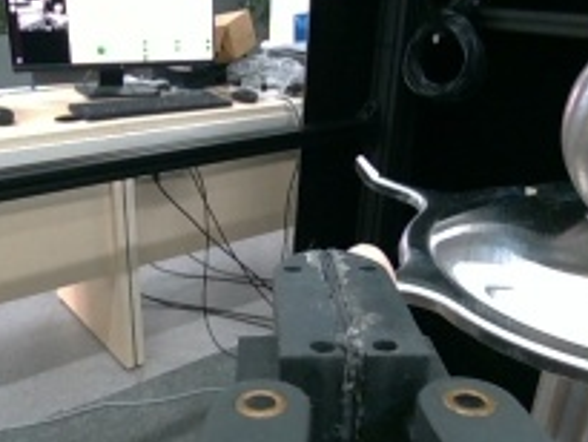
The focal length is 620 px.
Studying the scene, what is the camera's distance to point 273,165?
1.935 metres

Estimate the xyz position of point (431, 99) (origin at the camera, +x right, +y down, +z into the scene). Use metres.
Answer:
(0.295, -0.260, 1.365)

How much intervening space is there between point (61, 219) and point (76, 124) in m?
0.242

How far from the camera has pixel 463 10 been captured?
130.5cm

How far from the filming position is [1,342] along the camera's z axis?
1.933 metres

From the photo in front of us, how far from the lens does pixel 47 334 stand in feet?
6.546

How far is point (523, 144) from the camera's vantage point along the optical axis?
1.319 meters

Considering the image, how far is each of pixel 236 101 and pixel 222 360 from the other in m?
0.782

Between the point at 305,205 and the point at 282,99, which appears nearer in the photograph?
the point at 305,205

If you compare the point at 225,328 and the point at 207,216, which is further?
the point at 225,328

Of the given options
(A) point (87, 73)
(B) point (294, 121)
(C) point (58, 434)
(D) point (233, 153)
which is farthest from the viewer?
(A) point (87, 73)

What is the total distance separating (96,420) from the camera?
161.4cm

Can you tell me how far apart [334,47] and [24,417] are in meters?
1.234

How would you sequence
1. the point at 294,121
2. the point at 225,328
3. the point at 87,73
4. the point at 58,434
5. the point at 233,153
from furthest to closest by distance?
the point at 225,328, the point at 87,73, the point at 58,434, the point at 294,121, the point at 233,153

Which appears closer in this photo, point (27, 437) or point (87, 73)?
point (27, 437)

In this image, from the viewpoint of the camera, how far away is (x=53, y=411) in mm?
1637

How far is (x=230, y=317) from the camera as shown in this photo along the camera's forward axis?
213.9cm

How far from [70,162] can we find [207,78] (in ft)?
3.508

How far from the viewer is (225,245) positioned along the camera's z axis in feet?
5.991

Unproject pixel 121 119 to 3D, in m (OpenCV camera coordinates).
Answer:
(-0.437, -0.257, 1.585)

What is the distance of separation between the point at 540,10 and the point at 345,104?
0.439 meters

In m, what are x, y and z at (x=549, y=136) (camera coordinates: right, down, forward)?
(0.511, -0.168, 1.275)

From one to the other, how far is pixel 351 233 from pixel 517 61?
56.8 cm
